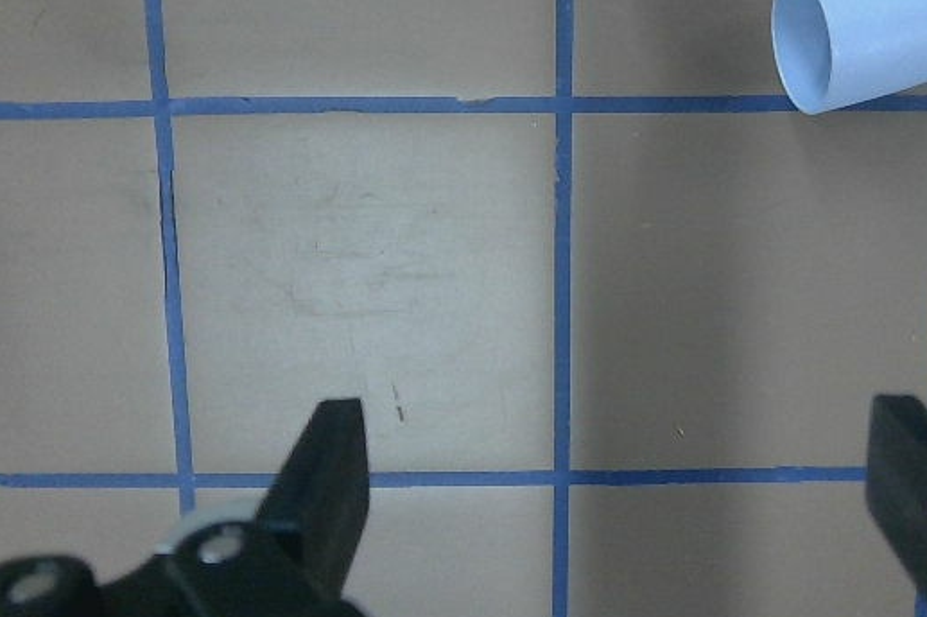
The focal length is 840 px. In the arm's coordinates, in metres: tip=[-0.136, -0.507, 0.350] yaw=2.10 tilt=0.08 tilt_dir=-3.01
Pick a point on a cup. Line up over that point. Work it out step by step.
Cup: pixel (874, 29)
Going straight down, the gripper lands at: (570, 199)
Offset right in the picture ~ 0.153 m
Offset up in the picture ~ 0.092 m
Picture right, in the arm's axes = (cos(yaw), sin(yaw)) = (cos(2.10), sin(2.10)) = (-0.505, 0.863)
Picture up, in the arm's axes = (-sin(yaw), cos(yaw)) = (-0.863, -0.505)
Move = offset right * picture right + offset up * picture up = 0.153 * (-0.505, 0.863) + 0.092 * (-0.863, -0.505) = (-0.157, 0.086) m
New position = tip + move = (-0.136, -0.507) + (-0.157, 0.086) = (-0.293, -0.421) m
Length of the move = sqrt((-0.157)**2 + 0.086**2) = 0.179 m
Lined up before the move (within 0.02 m)? 0.179 >= 0.02, so no
